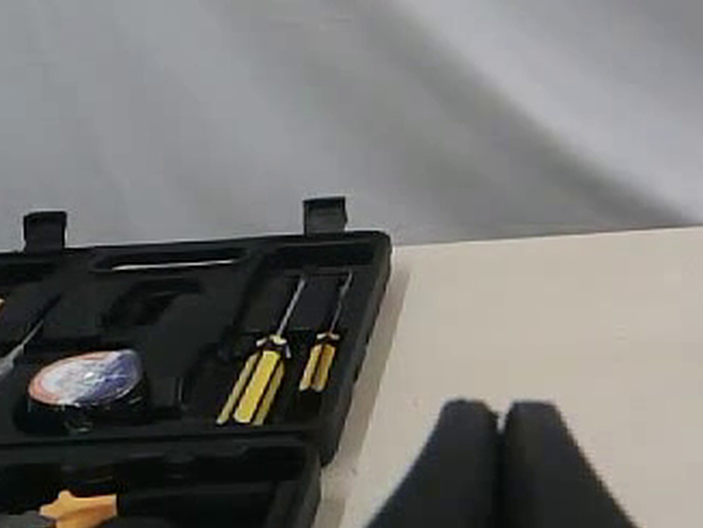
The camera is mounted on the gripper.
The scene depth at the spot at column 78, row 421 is 52.4cm.
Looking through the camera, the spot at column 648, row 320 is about 57.8cm away.
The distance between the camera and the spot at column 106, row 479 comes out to 48.2cm.
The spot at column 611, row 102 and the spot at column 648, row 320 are 51.8cm apart.
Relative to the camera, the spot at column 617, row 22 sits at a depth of 101.2cm.
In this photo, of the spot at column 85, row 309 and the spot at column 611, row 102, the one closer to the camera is the spot at column 85, row 309.
